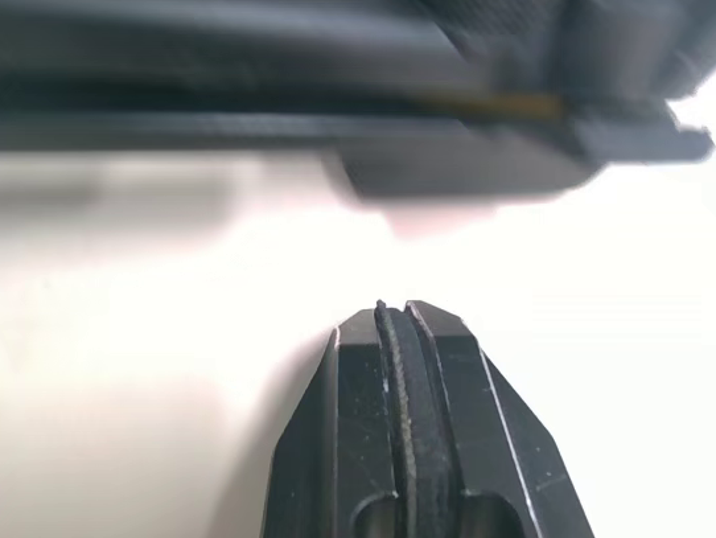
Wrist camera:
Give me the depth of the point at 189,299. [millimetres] 97 mm
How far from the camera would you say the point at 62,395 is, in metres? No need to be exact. 0.08 m
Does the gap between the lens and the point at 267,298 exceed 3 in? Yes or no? yes
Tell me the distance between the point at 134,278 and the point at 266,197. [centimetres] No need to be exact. 3 cm
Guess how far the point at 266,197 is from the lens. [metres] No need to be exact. 0.11 m
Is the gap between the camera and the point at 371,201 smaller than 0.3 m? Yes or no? yes
